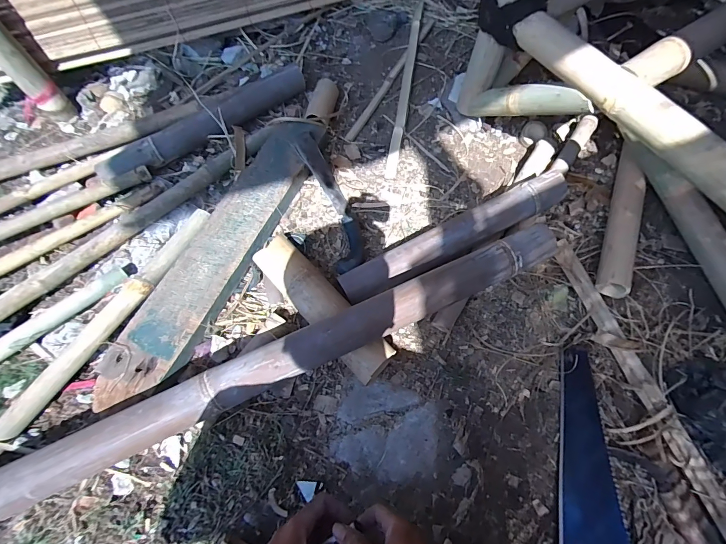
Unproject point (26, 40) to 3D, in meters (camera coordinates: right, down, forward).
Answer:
(-0.800, -0.551, 0.863)

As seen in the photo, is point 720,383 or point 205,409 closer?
point 205,409

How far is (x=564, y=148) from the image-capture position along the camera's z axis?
86.5 centimetres

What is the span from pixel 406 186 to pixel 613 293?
0.48 metres

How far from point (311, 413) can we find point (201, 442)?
0.19 meters

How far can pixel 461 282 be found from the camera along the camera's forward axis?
593 mm

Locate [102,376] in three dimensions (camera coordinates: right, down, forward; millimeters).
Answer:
(-430, 173, 600)

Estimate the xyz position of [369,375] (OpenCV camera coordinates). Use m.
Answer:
(0.010, 0.172, 0.604)

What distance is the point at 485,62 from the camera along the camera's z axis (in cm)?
77.1

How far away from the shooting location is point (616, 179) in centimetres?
82.0

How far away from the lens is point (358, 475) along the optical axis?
60.8 cm

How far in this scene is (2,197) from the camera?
844mm

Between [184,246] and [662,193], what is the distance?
38.38 inches

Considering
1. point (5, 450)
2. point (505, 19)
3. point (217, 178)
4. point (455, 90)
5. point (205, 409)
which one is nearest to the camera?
point (205, 409)

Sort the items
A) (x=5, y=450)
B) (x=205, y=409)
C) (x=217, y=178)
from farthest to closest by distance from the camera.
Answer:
(x=217, y=178) → (x=5, y=450) → (x=205, y=409)

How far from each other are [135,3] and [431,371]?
110.1 centimetres

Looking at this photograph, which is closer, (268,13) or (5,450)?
(5,450)

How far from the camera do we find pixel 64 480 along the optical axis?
0.49 metres

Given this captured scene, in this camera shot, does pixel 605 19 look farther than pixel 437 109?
Yes

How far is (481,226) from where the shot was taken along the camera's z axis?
0.70 metres

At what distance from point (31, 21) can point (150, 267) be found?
683 millimetres

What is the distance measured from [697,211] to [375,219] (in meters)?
0.63

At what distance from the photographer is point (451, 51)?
3.449 ft
